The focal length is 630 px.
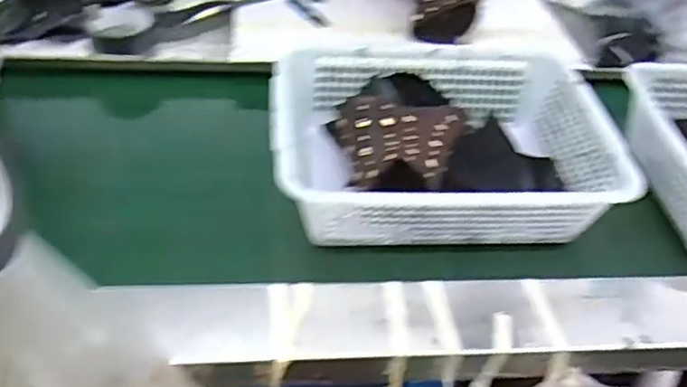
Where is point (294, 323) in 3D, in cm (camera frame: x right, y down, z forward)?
(-4.6, 12.2, 58.9)

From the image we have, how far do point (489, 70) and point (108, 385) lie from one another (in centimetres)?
61.9

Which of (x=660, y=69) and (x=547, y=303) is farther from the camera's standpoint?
(x=660, y=69)

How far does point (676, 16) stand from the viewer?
1063mm

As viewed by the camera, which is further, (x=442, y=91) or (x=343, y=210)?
(x=442, y=91)

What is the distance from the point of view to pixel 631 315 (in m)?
0.636

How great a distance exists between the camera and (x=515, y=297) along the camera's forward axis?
637 millimetres

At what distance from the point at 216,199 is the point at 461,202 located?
0.331m

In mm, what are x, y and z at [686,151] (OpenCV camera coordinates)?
(385, -47, 701)

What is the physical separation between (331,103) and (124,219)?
0.309m

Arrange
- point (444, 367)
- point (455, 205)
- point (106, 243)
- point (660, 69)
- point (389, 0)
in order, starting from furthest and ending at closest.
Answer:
point (389, 0), point (660, 69), point (106, 243), point (455, 205), point (444, 367)

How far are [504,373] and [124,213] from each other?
0.496 m

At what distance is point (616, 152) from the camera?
0.709m

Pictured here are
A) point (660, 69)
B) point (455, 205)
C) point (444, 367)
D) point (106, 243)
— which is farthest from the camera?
point (660, 69)

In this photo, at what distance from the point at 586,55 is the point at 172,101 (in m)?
0.674

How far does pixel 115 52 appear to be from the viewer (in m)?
0.919

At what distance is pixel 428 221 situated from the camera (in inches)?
26.51

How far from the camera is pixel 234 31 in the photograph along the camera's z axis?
97.2 cm

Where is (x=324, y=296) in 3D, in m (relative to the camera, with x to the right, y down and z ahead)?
(-0.018, 0.101, 0.617)

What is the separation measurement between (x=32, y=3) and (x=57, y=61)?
0.381 feet

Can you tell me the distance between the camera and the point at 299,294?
0.616 meters

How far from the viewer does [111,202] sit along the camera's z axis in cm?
79.1

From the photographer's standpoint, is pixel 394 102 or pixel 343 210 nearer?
pixel 343 210
